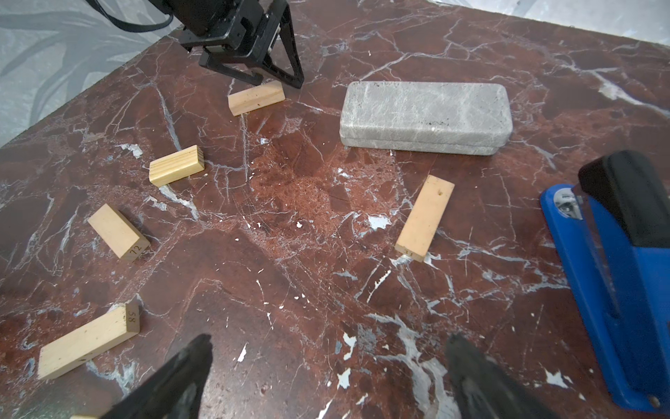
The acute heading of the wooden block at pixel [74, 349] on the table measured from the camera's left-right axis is 27°.
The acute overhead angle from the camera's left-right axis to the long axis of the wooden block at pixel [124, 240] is 34°.
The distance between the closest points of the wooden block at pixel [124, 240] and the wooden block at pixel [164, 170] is 4.4 cm.
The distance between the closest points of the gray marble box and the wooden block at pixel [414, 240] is 3.6 cm.
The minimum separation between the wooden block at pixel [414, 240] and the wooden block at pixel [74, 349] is 23.5 cm.
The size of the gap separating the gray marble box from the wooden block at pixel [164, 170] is 16.6 cm.
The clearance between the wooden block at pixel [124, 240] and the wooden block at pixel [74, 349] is 4.6 cm.
